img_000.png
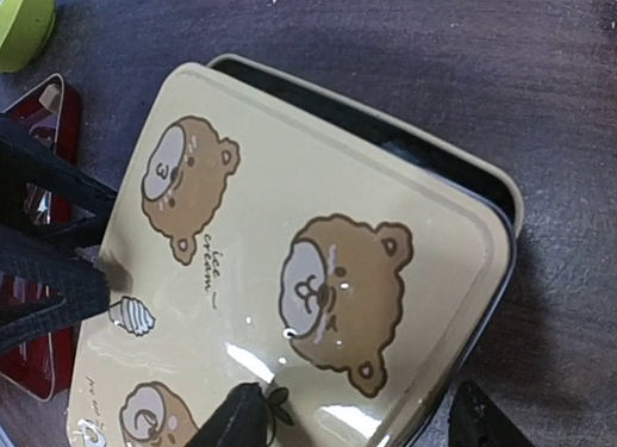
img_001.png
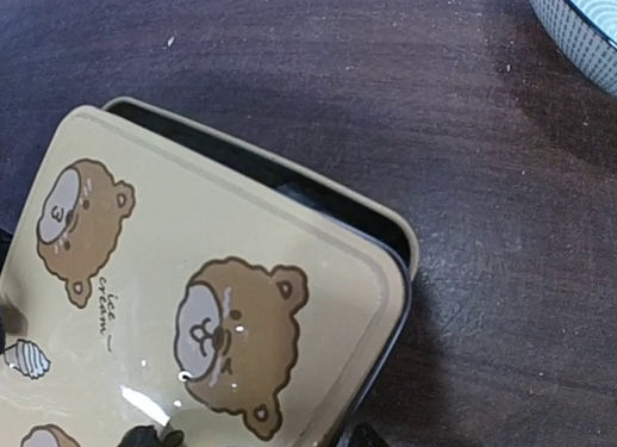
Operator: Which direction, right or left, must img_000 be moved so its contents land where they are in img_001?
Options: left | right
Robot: left
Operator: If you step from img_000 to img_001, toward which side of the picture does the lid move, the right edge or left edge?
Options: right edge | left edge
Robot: left edge
